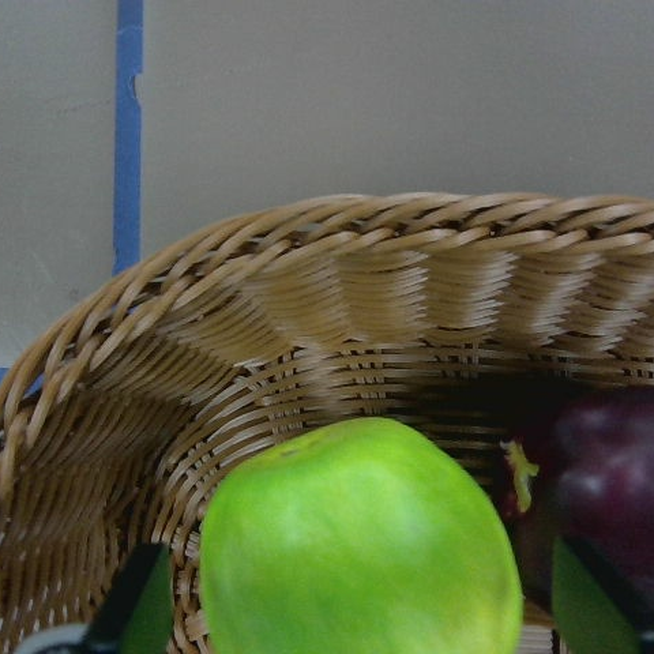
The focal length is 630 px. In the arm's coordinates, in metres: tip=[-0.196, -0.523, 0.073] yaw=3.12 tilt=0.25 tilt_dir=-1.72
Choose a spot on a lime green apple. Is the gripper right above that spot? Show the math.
Lime green apple: pixel (357, 545)
Where the gripper would land: (357, 556)
Gap right in the picture: about -0.001 m
Gap up in the picture: about 0.005 m
Picture right, in the arm's axes = (cos(yaw), sin(yaw)) = (cos(3.12), sin(3.12)) = (-1.000, 0.022)
Picture up, in the arm's axes = (-sin(yaw), cos(yaw)) = (-0.022, -1.000)
Move = gap right * picture right + gap up * picture up = -0.001 * (-1.000, 0.022) + 0.005 * (-0.022, -1.000) = (0.001, -0.005) m
Target = tip + move = (-0.196, -0.523) + (0.001, -0.005) = (-0.195, -0.528) m
Length of the move = sqrt(0.001^2 + (-0.005)^2) = 0.005 m
Lined up (within 0.02 m)? 0.005 < 0.02, so yes
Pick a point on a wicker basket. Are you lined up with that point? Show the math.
Wicker basket: pixel (417, 271)
Where the gripper would land: (357, 556)
Gap right in the picture: about 0.019 m
Gap up in the picture: about 0.075 m
Picture right, in the arm's axes = (cos(yaw), sin(yaw)) = (cos(3.12), sin(3.12)) = (-1.000, 0.022)
Picture up, in the arm's axes = (-sin(yaw), cos(yaw)) = (-0.022, -1.000)
Move = gap right * picture right + gap up * picture up = 0.019 * (-1.000, 0.022) + 0.075 * (-0.022, -1.000) = (-0.021, -0.075) m
Target = tip + move = (-0.196, -0.523) + (-0.021, -0.075) = (-0.217, -0.598) m
Length of the move = sqrt((-0.021)^2 + (-0.075)^2) = 0.078 m
Lined up (within 0.02 m)? 0.078 >= 0.02, so no
